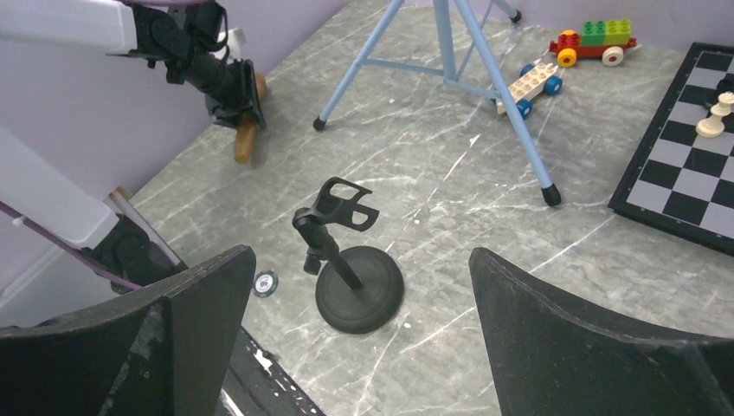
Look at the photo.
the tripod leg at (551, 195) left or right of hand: right
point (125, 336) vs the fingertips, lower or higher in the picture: lower
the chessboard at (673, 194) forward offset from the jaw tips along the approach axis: 20.4 cm
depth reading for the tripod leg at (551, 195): 46.8 cm
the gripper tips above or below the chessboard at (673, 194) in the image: below
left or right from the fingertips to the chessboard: right
